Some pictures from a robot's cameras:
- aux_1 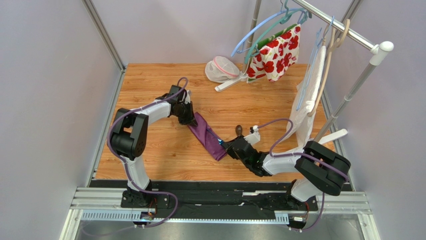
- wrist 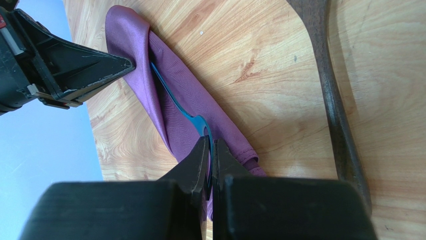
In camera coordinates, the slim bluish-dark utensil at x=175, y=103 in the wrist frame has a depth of 20.6 cm.
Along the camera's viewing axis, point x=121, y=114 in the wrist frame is 38.6 cm out.
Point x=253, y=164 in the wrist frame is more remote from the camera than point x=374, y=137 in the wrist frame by 4.5 cm.
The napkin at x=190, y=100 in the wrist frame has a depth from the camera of 18.9 cm.
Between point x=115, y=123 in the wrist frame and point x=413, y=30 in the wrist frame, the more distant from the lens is point x=115, y=123 in the wrist frame.
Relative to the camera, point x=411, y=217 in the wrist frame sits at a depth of 9.6 cm.
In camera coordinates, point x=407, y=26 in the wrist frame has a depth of 8.7 cm.
